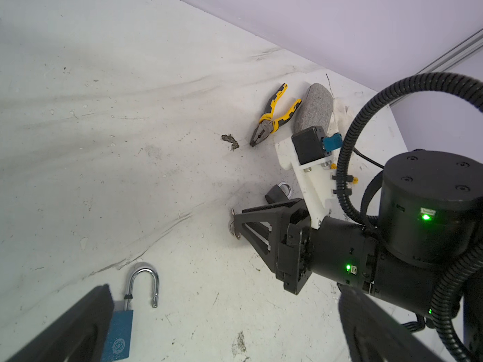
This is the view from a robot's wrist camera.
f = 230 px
<question>What is the lateral distance, with direction, from the gripper tips to the black padlock located at x=275, y=193?</question>
<answer>76mm to the right</answer>
<question>Is the blue padlock located at x=118, y=337 located on the left relative to the gripper in this image?</question>
<answer>yes</answer>
<question>what's the forward distance to the black padlock located at x=275, y=193 from the fingertips along the tool axis</question>
<answer>237mm</answer>
<question>How far in the gripper's pointing direction does the blue padlock located at x=118, y=337 lie beyond the fingertips?</question>
<answer>59mm</answer>
<question>The blue padlock located at x=118, y=337 - up or down from the gripper's centerline in the wrist image?</question>
<answer>down</answer>
